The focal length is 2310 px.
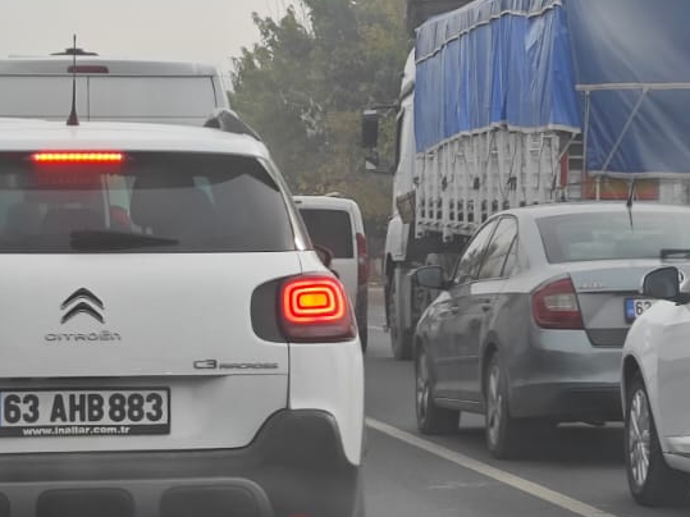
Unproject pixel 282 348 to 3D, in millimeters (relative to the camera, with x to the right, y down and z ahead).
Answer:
(-182, 263, 6791)

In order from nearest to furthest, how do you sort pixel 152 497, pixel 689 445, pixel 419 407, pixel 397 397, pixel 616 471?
pixel 152 497, pixel 689 445, pixel 616 471, pixel 419 407, pixel 397 397

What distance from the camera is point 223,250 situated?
22.9 feet

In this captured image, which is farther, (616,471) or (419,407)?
(419,407)

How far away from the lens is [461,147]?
76.2ft

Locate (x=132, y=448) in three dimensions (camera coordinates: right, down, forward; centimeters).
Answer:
(-60, 54, 663)

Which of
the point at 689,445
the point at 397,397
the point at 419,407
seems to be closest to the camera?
the point at 689,445

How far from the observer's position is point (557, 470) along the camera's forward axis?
500 inches

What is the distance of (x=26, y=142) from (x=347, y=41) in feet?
205

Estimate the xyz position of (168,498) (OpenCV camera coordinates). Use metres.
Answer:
(-0.49, 0.67, 6.56)

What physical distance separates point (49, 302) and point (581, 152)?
38.1 feet

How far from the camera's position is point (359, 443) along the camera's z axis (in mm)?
6956

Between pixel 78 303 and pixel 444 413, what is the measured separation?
29.0 ft

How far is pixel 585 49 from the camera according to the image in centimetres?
1794

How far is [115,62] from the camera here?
51.7ft

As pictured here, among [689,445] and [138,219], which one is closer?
[138,219]

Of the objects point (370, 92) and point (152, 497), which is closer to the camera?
point (152, 497)

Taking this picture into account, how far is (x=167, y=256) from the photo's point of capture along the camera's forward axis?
687cm

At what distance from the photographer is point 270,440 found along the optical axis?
6712mm

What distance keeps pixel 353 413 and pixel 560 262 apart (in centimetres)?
619

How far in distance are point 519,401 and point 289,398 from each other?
6056mm

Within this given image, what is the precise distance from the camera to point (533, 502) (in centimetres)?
1110

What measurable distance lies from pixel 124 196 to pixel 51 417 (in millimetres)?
764
